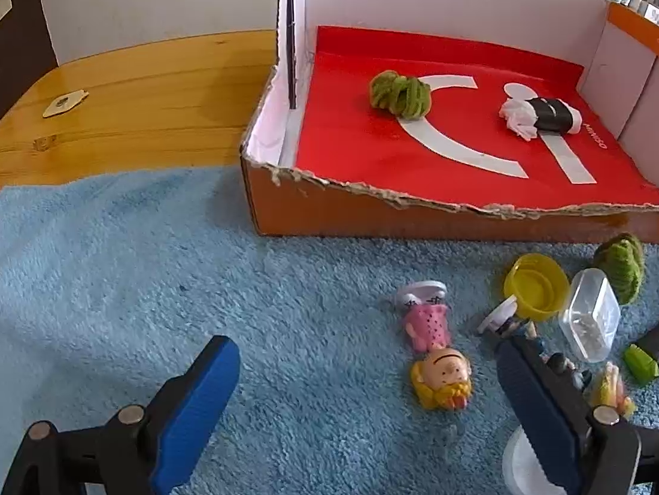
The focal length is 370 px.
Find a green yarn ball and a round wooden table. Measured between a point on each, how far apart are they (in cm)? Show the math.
Green yarn ball: at (400, 94), depth ~ 21.9 cm
Round wooden table: at (140, 94), depth ~ 25.4 cm
Offset across the image ~ 21.9 cm
Depth offset = 25.4 - 21.9 = 3.5 cm
Total distance = sqrt(offset across the image**2 + depth offset**2) = sqrt(21.9**2 + 3.5**2) = 22.2 cm
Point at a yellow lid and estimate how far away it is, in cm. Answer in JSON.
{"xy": [536, 286], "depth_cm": 15.4}
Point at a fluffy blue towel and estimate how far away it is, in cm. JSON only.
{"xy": [278, 292], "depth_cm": 14.8}
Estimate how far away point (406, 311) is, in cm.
14.6
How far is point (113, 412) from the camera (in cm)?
10.6
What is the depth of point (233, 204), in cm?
17.5
